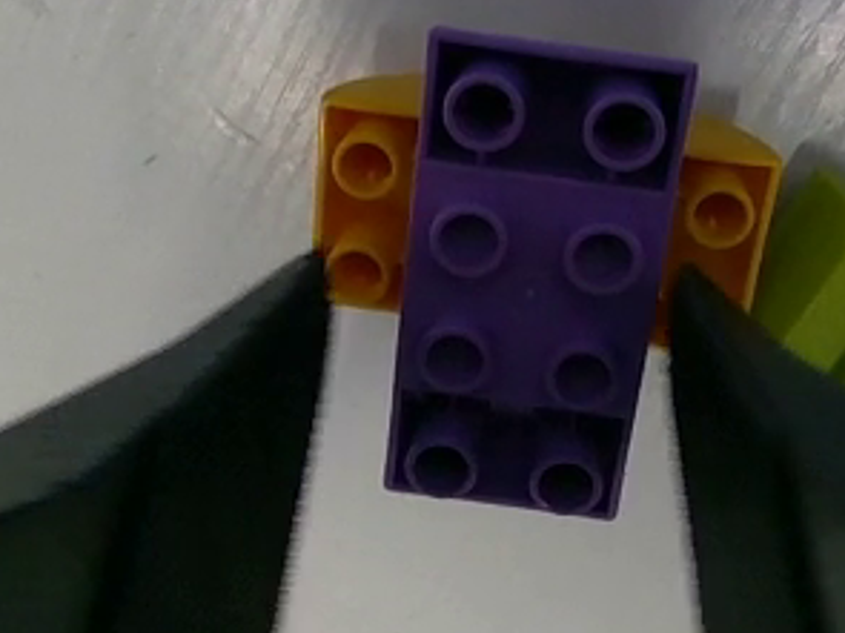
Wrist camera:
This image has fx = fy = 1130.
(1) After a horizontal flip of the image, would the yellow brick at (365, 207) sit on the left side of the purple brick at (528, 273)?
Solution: no
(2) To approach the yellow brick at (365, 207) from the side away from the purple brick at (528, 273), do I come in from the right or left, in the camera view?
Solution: left
